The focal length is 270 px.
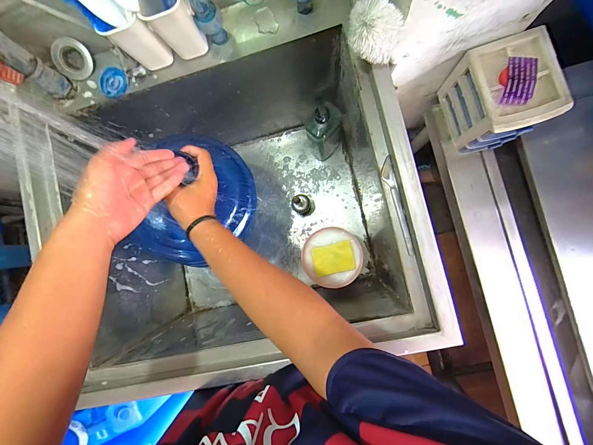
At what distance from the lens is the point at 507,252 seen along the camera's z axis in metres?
0.604

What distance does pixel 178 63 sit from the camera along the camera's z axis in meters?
0.510

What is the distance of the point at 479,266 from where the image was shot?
639 millimetres

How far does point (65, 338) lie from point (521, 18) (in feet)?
2.517

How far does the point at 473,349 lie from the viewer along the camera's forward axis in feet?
3.836

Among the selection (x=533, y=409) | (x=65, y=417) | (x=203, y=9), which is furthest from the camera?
(x=533, y=409)

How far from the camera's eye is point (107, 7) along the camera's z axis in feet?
1.305

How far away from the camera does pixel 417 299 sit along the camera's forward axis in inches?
17.26

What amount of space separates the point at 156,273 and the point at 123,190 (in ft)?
1.642

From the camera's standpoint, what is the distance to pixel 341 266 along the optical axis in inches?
26.02

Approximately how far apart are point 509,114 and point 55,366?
2.384 ft

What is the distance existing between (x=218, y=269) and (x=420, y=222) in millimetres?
311

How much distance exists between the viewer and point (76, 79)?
52.8 centimetres

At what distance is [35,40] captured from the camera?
495 mm

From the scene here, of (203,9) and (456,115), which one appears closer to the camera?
(203,9)

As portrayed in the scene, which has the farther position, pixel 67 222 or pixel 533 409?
pixel 533 409

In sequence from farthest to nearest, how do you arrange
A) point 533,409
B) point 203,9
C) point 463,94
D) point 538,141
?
point 538,141 > point 533,409 > point 463,94 > point 203,9

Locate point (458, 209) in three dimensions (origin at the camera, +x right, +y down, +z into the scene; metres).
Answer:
(0.382, -0.031, 0.637)

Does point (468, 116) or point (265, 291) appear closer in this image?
point (265, 291)

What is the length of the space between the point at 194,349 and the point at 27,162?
474 millimetres

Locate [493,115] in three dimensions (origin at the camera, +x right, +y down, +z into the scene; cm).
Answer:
(35.4, -19.3, 48.6)

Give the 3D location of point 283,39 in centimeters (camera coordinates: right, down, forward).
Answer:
(-2.3, -33.1, 49.0)

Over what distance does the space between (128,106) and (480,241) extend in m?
0.845
